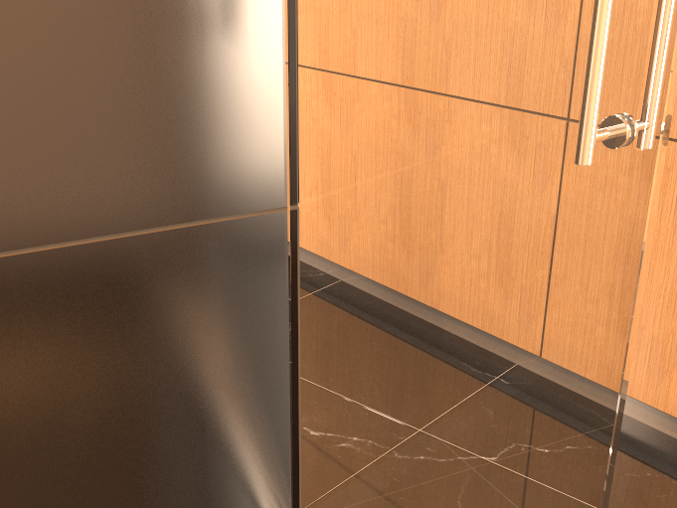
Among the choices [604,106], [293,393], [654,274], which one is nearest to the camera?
[604,106]

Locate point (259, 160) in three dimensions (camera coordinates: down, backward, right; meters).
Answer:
(-0.20, -1.92, -0.17)

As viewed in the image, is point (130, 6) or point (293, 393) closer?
point (130, 6)

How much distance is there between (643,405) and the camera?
290cm

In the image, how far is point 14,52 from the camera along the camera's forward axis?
1603 mm

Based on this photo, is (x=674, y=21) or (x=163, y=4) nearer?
(x=674, y=21)

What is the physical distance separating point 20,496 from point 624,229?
138cm

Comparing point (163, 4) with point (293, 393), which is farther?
point (293, 393)

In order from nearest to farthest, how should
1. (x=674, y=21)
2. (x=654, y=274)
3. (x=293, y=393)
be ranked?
(x=674, y=21), (x=293, y=393), (x=654, y=274)

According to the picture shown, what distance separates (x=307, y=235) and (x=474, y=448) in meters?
0.59

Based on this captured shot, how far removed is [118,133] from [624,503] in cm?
174

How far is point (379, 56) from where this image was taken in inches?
64.5

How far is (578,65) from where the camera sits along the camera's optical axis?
132cm

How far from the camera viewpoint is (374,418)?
6.22 ft

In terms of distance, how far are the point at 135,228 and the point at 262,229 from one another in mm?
295

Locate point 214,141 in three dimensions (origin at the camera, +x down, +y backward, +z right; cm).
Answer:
(-24, -185, -26)

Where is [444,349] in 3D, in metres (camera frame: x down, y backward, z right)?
(0.18, -1.67, 0.20)

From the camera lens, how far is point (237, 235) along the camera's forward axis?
1947mm

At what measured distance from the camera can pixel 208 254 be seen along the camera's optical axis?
1.93m

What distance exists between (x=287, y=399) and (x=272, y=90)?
757 millimetres

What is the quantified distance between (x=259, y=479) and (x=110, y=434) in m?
0.43

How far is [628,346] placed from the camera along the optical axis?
135 centimetres

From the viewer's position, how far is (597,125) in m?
1.31
